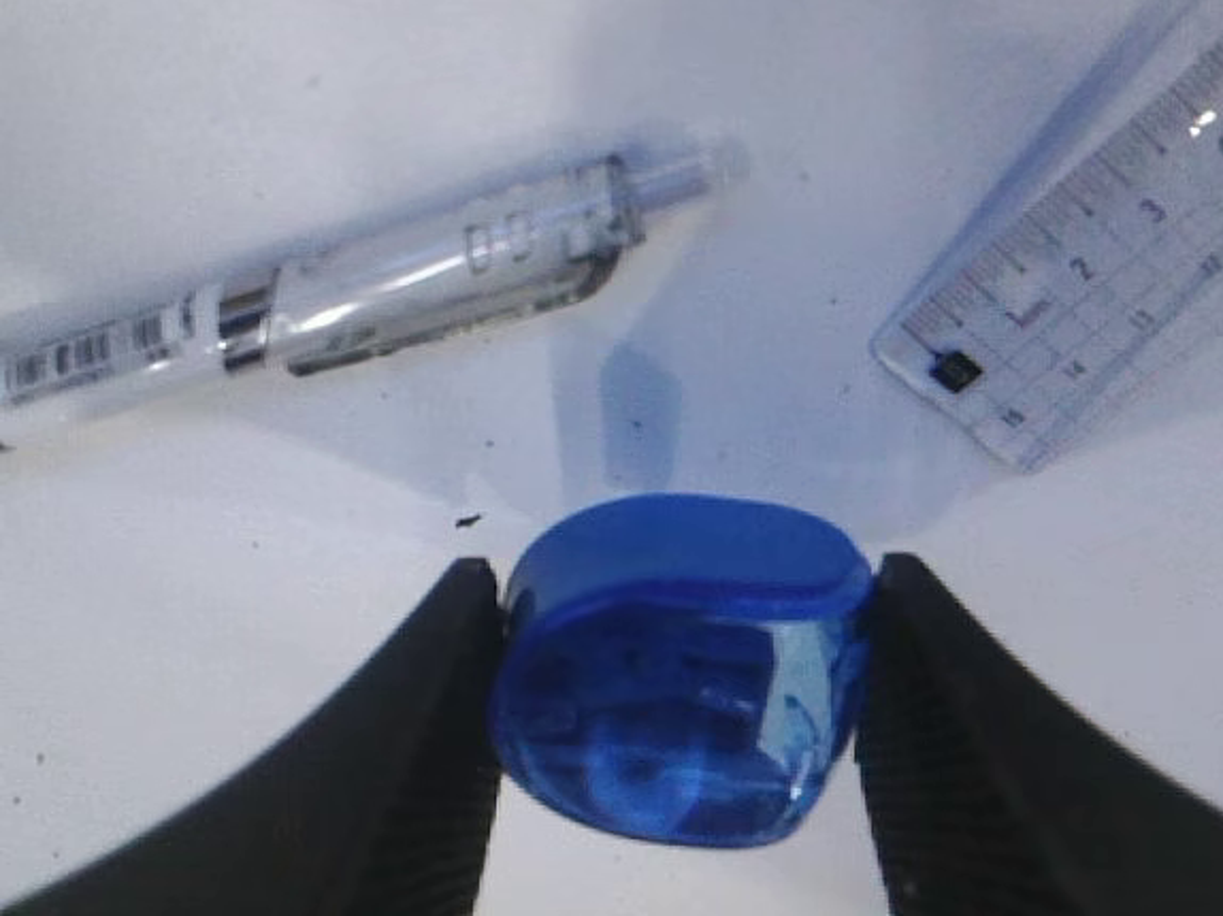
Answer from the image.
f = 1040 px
[request] Could you tell me the width of the blue pencil sharpener, in cm?
[reply] Looks like 3.7 centimetres.
